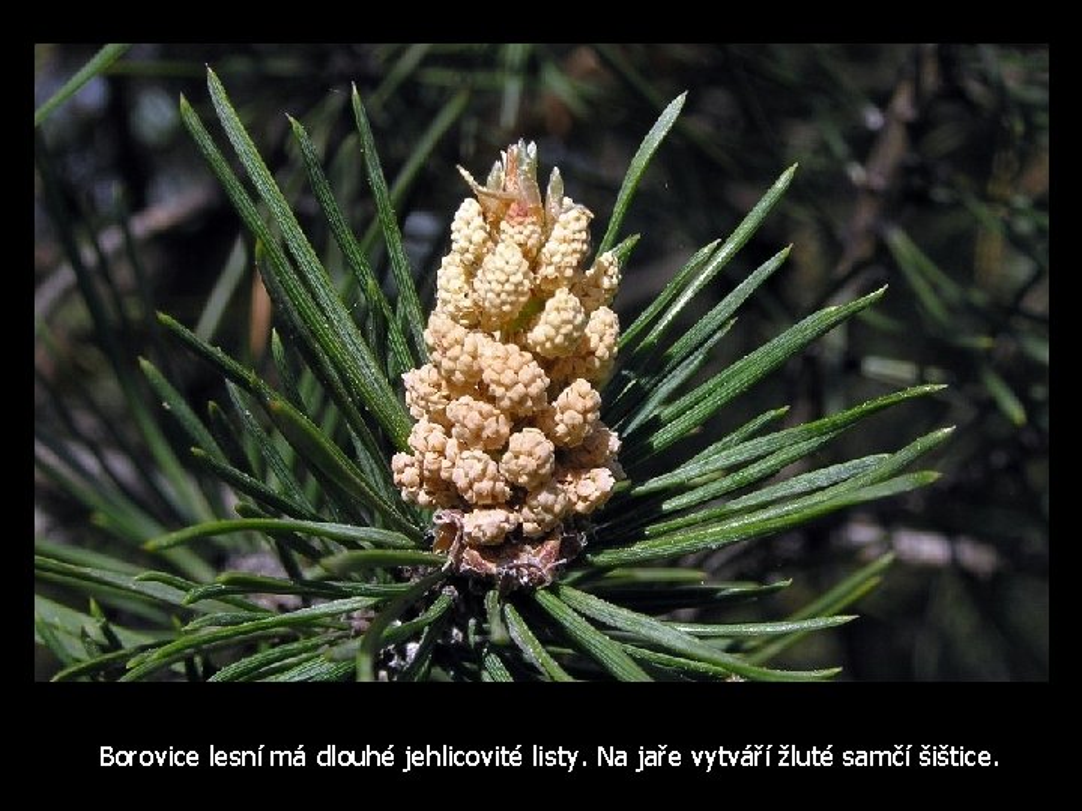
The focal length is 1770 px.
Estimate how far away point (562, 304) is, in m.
0.136
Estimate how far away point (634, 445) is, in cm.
14.7
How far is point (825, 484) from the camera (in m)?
0.137
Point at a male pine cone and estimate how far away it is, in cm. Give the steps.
Location: (514, 379)
Opposite edges: (499, 577), (529, 144)
Apparent span = √((529 − 499)² + (577 − 144)²) = 434 px
Physical span ≈ 3.4 cm
Depth = focal length × physical span ÷ apparent span = 1770 × 3.4 ÷ 434 = 13.9 cm
